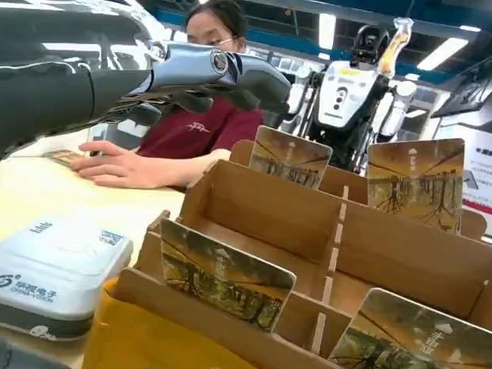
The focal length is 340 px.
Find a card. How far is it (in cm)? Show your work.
Location: (227, 271)
Endpoints: (162, 250), (283, 303)
Span in the image = sqrt((283 - 162)^2 + (303 - 250)^2) = 132 px
Physical span ≈ 5.1 cm
Depth = focal length * physical span / span in the image = 340 * 5.1 / 132 = 13.1 cm
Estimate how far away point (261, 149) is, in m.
0.24
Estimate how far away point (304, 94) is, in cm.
194.5
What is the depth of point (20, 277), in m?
0.20
